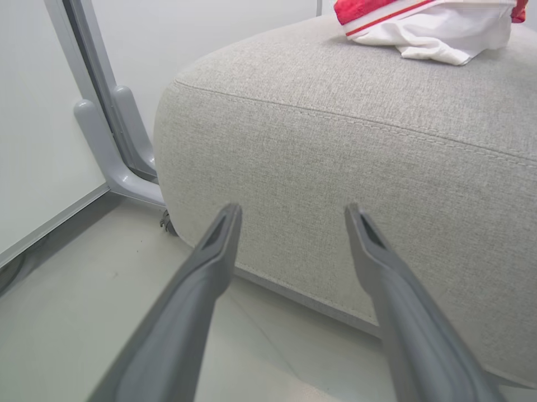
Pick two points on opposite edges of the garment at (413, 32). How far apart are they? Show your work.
Physical size ≈ 15.9 cm
Edge pixels: (345, 32), (509, 32)
Size in pixels = 509 - 345 = 164 px
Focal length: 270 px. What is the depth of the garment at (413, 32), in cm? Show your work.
Distance = focal length · physical size / size in pixels = 270 · 15.9 / 164 = 26.2 cm
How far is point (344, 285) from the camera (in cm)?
28.5
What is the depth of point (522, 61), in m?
0.268
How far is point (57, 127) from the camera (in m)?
0.431
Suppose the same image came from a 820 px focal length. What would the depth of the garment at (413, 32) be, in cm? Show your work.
Distance = focal length · physical size / size in pixels = 820 · 15.9 / 164 = 79.5 cm
